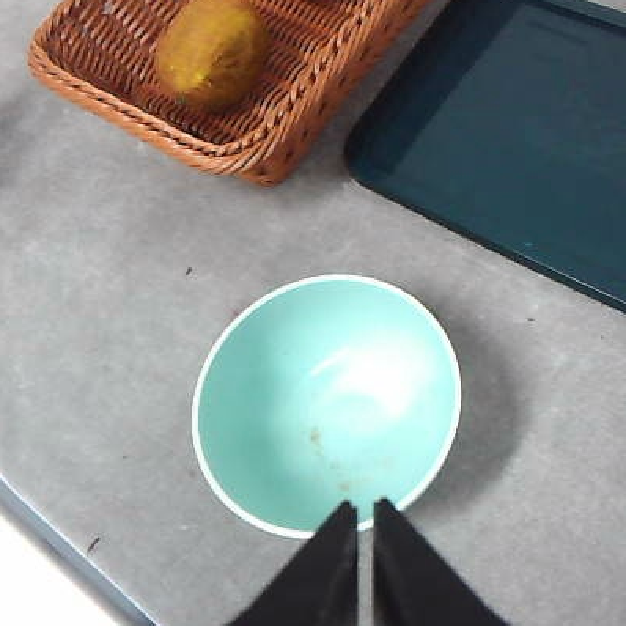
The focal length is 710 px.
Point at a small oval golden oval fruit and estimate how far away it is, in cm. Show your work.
Position in the image: (211, 55)
Opposite edges: (173, 92), (255, 10)
Apparent span = sqrt((255 - 173)^2 + (92 - 10)^2) = 116 px
True span ≈ 6.7 cm
Distance = focal length * true span / apparent span = 710 * 6.7 / 116 = 41.0 cm
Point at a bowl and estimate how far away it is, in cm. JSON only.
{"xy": [326, 403], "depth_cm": 36.2}
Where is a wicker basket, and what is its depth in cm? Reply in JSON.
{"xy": [92, 49], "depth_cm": 44.9}
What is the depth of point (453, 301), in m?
0.370
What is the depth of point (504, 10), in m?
0.432
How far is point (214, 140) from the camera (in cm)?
43.6
